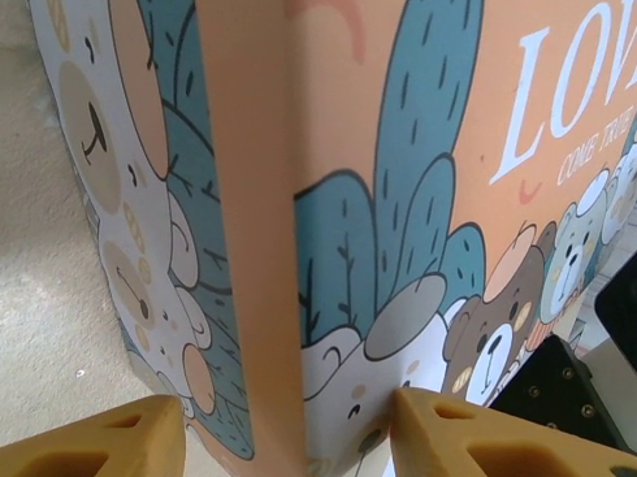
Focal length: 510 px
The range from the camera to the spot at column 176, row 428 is 8.6 centimeters.
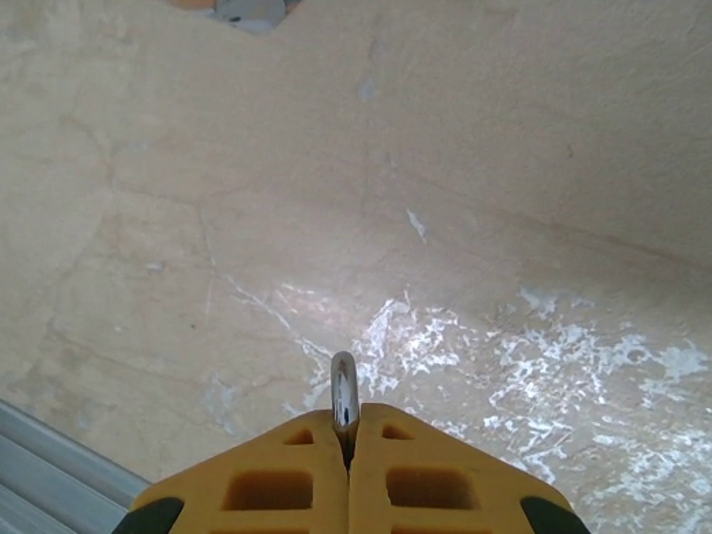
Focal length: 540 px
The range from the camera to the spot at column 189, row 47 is 18.7 centimeters.
